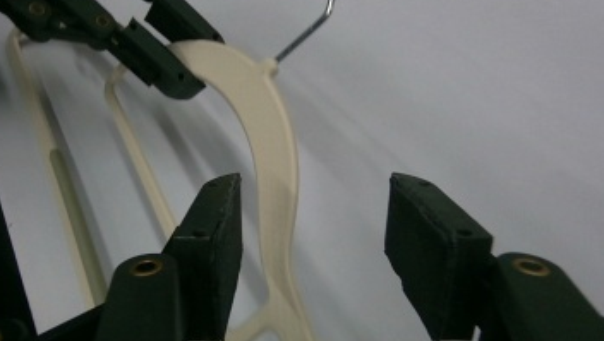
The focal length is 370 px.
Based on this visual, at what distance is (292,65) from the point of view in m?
0.239

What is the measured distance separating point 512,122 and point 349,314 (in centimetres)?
13.7

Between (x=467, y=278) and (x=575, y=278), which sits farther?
(x=575, y=278)

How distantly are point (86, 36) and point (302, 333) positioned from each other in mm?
142

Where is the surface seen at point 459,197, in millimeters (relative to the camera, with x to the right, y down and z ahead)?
(75, 13, 181)

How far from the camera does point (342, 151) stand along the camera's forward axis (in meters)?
0.199

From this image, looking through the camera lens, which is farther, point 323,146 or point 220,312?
point 323,146

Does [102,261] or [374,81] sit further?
[374,81]

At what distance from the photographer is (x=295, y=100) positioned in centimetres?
22.2

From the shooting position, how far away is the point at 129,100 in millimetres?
227

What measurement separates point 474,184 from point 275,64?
11.3 cm

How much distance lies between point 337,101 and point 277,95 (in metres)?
0.086

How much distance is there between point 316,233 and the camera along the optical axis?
17.2 centimetres

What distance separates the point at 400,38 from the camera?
0.249m

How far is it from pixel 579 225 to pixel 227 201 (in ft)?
0.541

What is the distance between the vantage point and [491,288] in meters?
0.070

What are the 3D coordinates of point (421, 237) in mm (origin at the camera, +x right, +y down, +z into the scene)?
(26, 15, 83)

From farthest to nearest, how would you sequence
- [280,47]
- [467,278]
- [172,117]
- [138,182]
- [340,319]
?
[280,47]
[172,117]
[138,182]
[340,319]
[467,278]

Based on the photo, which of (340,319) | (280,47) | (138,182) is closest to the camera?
(340,319)

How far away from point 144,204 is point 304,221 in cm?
8.1

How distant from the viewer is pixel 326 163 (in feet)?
0.638

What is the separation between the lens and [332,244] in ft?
0.556

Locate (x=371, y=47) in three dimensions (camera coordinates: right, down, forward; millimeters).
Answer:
(45, -80, 246)
